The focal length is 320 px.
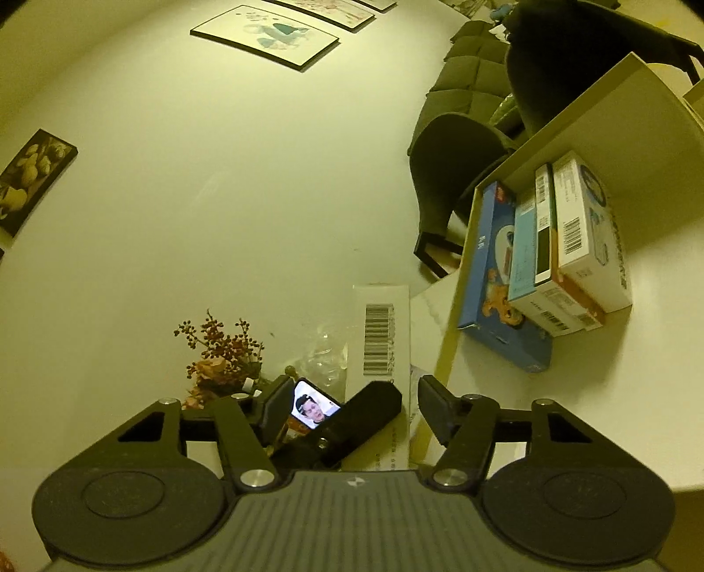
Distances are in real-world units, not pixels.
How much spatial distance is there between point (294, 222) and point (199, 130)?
21.05 inches

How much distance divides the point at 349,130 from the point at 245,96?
0.465 metres

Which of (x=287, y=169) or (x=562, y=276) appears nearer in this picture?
(x=562, y=276)

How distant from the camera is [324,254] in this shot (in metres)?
1.026

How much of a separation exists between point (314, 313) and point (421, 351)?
0.508 meters

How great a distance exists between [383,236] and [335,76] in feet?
3.026

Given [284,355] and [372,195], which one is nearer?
[284,355]

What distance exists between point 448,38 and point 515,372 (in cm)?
295.2

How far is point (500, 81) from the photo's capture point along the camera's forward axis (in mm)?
1392

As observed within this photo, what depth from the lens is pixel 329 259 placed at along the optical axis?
1028 millimetres

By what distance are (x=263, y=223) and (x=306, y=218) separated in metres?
0.142

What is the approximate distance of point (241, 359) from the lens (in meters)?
0.753

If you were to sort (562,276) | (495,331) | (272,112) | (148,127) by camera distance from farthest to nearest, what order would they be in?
(272,112) > (148,127) > (495,331) > (562,276)

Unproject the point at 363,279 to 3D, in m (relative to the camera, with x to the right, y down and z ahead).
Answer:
(0.025, -0.083, 1.047)

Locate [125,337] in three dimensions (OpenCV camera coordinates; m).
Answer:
(-0.630, 0.089, 0.742)

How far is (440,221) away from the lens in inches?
45.08

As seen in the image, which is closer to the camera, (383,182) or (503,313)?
(503,313)

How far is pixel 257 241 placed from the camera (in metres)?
0.961

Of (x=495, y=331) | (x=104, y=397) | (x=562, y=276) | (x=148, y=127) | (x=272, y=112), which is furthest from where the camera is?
(x=272, y=112)

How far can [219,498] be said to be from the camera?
0.159 ft

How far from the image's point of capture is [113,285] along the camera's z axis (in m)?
0.761

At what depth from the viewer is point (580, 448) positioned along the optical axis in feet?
0.191

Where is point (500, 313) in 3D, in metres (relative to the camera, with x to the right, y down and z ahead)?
(0.122, 0.007, 0.258)
